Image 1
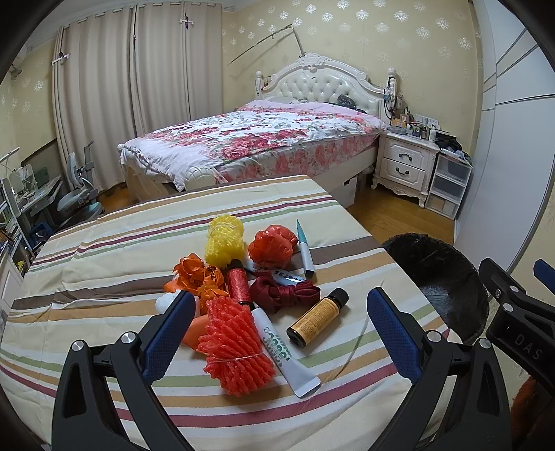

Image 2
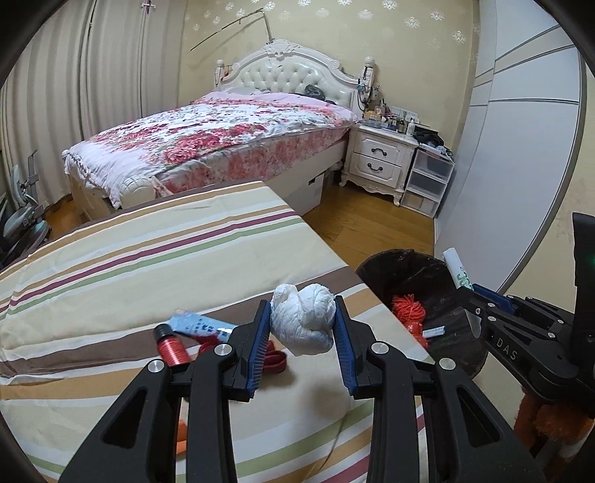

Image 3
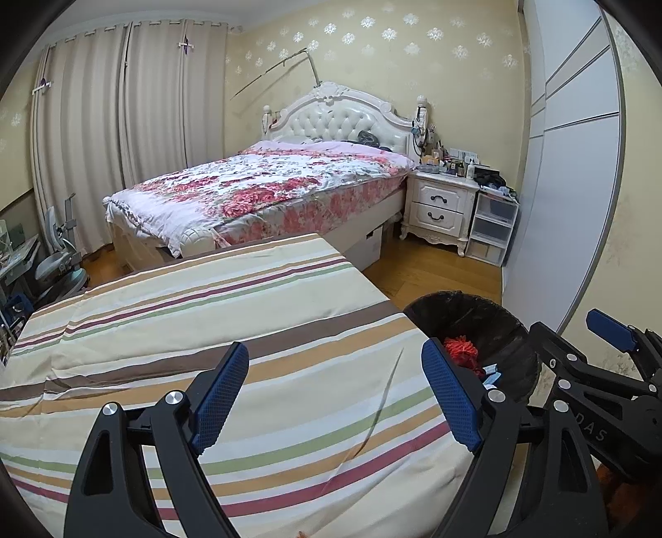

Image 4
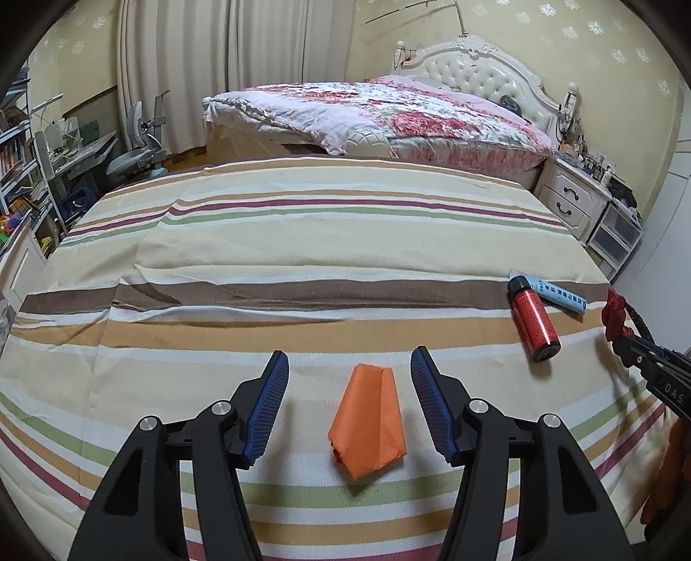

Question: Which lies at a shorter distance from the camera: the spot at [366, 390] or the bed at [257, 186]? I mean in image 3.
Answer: the spot at [366, 390]

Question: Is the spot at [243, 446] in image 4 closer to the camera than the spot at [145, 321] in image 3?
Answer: yes

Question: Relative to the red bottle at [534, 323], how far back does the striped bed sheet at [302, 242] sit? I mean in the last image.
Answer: 65 millimeters

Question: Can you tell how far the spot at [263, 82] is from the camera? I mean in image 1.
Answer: 2447 millimeters

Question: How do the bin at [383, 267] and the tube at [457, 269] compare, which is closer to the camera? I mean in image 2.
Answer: the tube

